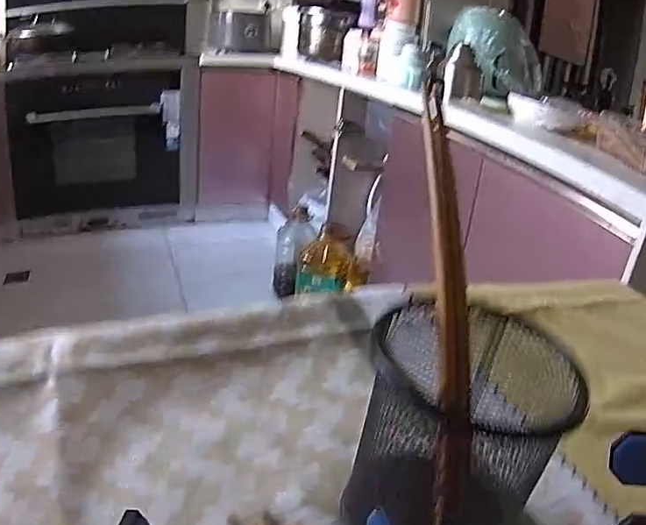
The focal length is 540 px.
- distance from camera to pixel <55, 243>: 2.19 m
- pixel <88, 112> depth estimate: 2.08 m
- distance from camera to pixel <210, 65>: 2.22 m
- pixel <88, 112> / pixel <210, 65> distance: 0.56 m
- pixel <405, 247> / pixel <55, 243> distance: 1.58 m
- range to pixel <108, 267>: 2.03 m
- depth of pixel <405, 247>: 1.43 m
